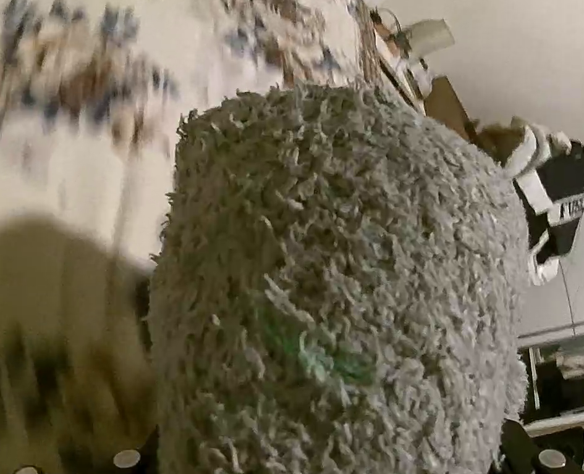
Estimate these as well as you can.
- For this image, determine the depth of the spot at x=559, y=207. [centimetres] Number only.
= 152
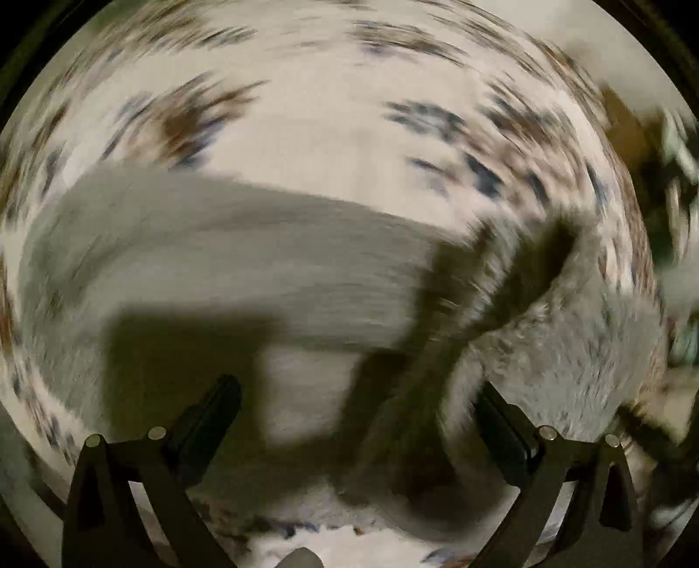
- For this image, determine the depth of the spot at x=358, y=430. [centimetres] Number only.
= 15
